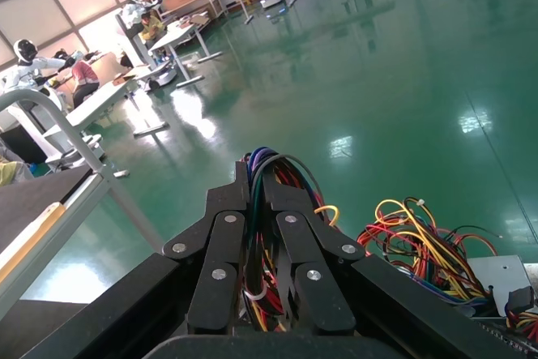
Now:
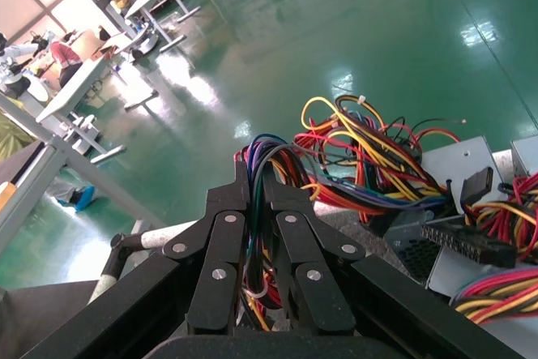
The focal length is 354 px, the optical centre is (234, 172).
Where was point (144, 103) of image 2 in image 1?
[154, 133]
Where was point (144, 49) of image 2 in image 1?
[161, 82]
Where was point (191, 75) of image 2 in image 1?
[203, 116]
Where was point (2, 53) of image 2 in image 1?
[30, 63]
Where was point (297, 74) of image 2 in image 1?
[308, 133]
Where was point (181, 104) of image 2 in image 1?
[188, 141]
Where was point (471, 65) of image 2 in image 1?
[470, 157]
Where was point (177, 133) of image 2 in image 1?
[182, 169]
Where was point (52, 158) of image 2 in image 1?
[98, 186]
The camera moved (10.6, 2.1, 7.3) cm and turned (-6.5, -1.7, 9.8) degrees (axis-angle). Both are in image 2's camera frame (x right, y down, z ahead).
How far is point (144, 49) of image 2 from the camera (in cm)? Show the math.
In image 1: (161, 82)
Lens distortion: small
With the camera's turn undone = (161, 82) rotated by (6.5, 1.7, -9.8) degrees = (151, 52)
Parallax in x = 151 - 144 = 7 px, too small to triangulate
Depth ≈ 550.6 cm
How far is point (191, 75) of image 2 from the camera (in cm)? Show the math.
In image 1: (203, 116)
Lens distortion: small
With the camera's turn undone = (203, 116) rotated by (6.5, 1.7, -9.8) degrees = (200, 80)
Parallax in x = 200 - 191 = 9 px, too small to triangulate
Depth ≈ 389.1 cm
